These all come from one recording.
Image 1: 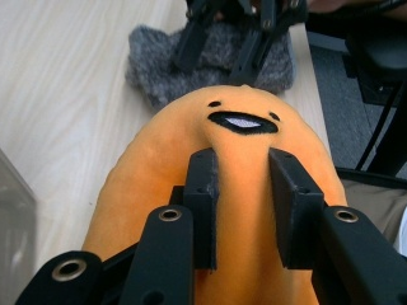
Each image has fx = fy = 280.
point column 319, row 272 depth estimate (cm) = 7.2
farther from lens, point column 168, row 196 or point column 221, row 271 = point column 168, row 196
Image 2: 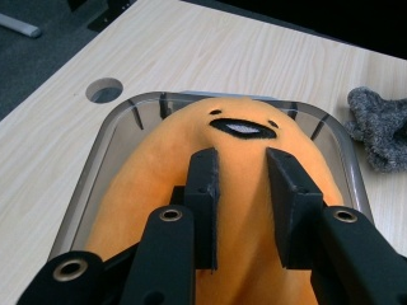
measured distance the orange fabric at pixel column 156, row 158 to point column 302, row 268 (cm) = 7.5
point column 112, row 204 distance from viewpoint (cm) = 11.6
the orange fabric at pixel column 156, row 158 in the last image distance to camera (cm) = 12.5
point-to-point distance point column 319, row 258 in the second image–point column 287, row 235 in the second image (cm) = 1.0
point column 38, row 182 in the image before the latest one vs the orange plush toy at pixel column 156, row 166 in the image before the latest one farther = point column 38, row 182 in the image before the latest one
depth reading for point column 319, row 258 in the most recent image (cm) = 7.2
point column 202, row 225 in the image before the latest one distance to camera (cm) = 7.7
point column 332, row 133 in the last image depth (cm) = 18.1
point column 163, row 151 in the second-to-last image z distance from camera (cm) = 11.7
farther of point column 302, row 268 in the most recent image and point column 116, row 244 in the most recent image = point column 116, row 244 in the most recent image
